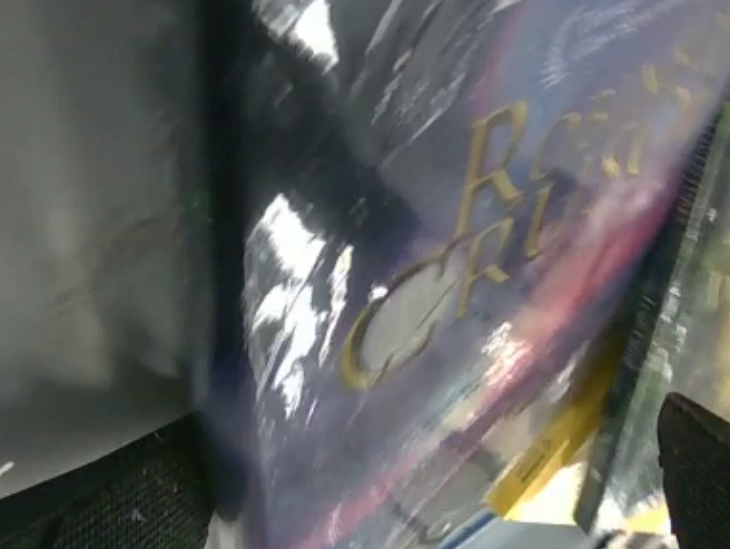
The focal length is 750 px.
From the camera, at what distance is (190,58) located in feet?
0.298

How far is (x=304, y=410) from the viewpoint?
11.2 centimetres

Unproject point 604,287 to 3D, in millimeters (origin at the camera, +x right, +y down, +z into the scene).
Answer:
(61, 3, 185)

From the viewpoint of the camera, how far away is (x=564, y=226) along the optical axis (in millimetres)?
142

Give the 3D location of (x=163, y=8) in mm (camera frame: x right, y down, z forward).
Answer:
(-22, -29, 85)

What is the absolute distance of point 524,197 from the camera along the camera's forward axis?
0.122m

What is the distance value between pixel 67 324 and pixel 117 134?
29mm

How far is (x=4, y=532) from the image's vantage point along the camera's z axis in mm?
86

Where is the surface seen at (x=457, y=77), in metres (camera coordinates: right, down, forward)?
(0.011, -0.023, 0.090)

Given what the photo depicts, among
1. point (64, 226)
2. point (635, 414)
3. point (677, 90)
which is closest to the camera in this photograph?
point (64, 226)

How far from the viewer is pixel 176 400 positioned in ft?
0.434

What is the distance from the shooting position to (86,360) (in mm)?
112

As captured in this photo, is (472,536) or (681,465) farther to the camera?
(472,536)

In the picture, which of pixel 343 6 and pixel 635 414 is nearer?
pixel 343 6

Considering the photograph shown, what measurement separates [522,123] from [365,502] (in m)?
0.082

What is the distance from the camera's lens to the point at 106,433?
12.5cm

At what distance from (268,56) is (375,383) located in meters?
0.064

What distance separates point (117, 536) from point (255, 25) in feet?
0.239

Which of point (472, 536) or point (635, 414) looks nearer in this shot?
point (635, 414)

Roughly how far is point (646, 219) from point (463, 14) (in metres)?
0.111

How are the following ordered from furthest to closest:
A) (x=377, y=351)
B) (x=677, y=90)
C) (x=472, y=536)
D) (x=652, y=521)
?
(x=472, y=536) > (x=652, y=521) > (x=677, y=90) > (x=377, y=351)

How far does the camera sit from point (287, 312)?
96 millimetres

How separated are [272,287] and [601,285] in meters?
0.115
